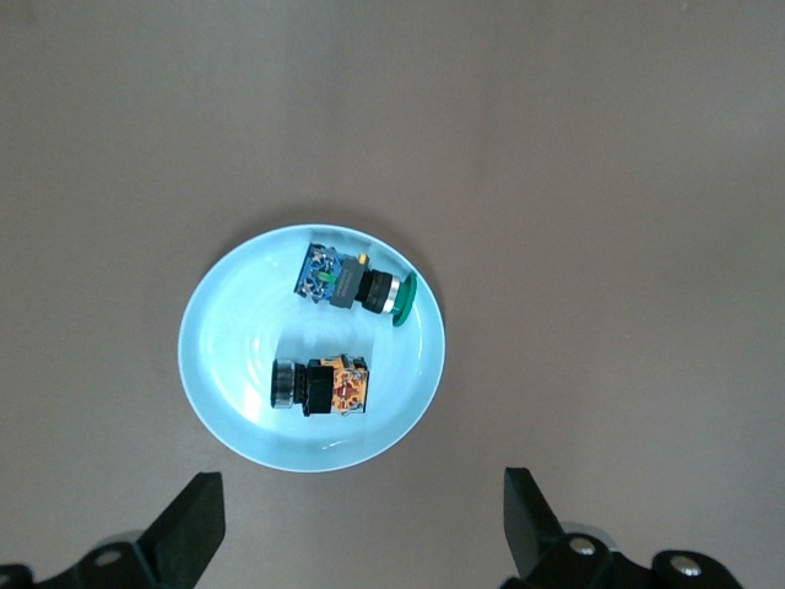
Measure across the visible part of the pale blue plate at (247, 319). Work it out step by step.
Physical size ≈ 18.4 cm
Edge pixels: (179, 348), (444, 348)
Size in the image = 444 − 179 = 265 px
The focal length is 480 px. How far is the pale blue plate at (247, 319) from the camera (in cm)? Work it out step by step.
Depth = focal length × physical size / size in the image = 480 × 18.4 / 265 = 33.3 cm
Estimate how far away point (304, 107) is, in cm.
31.0
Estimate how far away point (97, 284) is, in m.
0.32
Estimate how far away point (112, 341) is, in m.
0.33
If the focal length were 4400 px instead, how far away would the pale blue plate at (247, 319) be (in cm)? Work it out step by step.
Depth = focal length × physical size / size in the image = 4400 × 18.4 / 265 = 305.5 cm
